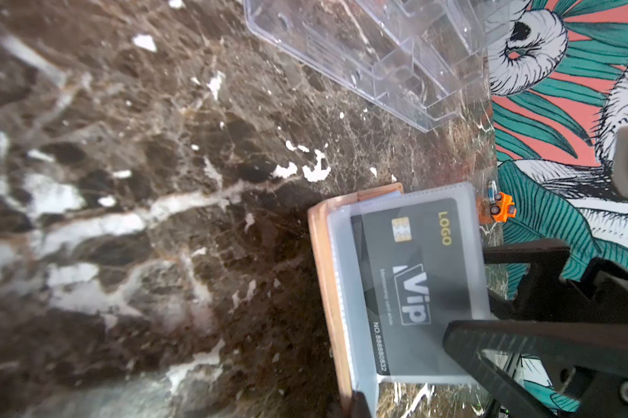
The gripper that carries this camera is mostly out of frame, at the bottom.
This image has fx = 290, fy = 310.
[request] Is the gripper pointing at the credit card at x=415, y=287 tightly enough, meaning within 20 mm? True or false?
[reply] False
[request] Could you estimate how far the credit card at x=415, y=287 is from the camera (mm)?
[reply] About 138 mm
